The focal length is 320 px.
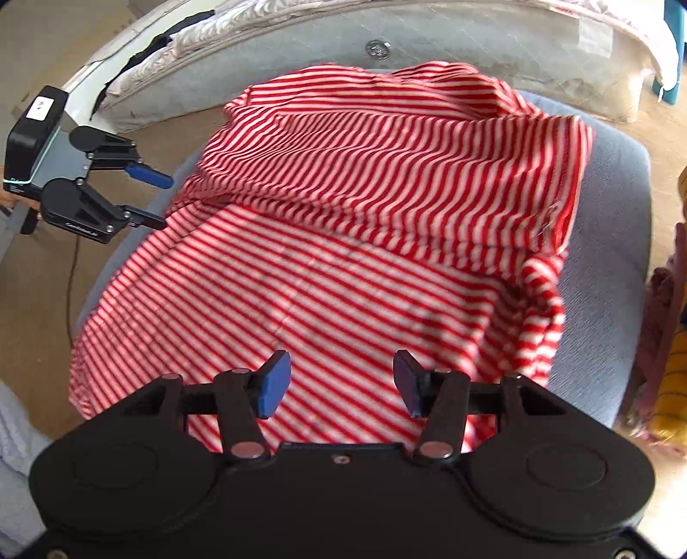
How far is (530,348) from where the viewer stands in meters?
0.13

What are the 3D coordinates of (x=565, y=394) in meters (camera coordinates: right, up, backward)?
(0.120, -0.061, -0.132)

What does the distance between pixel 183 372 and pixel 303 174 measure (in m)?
0.18

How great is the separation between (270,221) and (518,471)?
0.24 meters

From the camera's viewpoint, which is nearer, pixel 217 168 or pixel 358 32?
pixel 217 168

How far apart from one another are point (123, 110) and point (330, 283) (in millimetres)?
1366

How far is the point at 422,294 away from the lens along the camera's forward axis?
17.7 centimetres

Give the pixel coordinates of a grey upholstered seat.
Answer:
[618,180]

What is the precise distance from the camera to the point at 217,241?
0.26m

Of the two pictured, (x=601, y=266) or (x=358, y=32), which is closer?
(x=601, y=266)

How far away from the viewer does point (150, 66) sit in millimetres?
707

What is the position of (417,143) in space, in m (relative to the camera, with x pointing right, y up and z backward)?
(0.057, 0.101, -0.216)

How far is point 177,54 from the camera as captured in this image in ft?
2.06

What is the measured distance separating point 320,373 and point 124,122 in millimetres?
1492

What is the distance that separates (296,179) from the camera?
0.24m

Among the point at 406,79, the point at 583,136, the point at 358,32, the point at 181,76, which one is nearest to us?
the point at 583,136

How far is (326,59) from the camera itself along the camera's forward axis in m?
0.52

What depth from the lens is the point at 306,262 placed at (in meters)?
0.22
